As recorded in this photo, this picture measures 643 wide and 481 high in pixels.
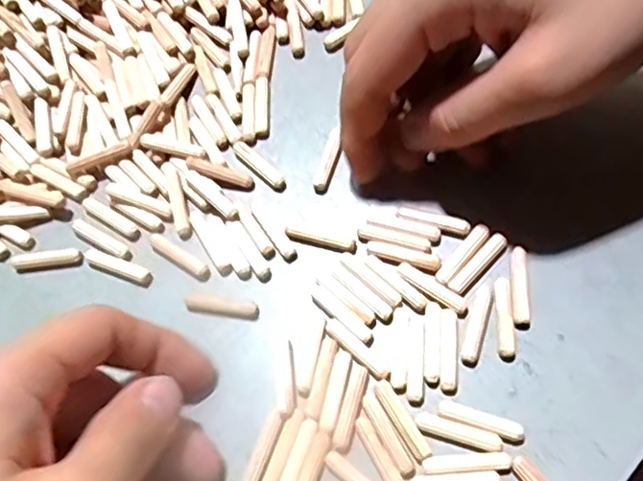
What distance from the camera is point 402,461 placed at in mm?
215

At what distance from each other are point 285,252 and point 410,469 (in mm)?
94

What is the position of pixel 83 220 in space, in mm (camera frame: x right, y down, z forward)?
(-101, -8, 267)

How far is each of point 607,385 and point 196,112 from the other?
201 millimetres

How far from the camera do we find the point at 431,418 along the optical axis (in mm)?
220

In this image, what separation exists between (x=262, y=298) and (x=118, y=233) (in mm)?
69

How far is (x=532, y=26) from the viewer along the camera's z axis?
0.188 meters

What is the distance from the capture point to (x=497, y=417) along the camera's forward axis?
21.7cm

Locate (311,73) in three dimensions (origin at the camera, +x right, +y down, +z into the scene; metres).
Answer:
(-0.005, -0.078, 0.290)

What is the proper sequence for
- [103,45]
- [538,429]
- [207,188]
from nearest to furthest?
[538,429]
[207,188]
[103,45]

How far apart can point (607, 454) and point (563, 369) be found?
0.031 meters

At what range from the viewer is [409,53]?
20.6cm

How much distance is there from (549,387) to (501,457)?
3.1cm

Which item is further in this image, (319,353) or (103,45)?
(103,45)

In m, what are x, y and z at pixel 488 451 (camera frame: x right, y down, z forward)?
(0.057, 0.072, 0.213)

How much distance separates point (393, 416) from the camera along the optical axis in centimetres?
22.1

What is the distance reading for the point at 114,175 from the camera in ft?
0.899

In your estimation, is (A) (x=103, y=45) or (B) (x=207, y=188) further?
(A) (x=103, y=45)

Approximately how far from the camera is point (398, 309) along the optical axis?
0.237 m

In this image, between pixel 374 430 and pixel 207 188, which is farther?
pixel 207 188

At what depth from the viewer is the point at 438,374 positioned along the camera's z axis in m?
0.225

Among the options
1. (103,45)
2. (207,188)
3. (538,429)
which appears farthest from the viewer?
(103,45)

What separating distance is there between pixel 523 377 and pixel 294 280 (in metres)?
0.093
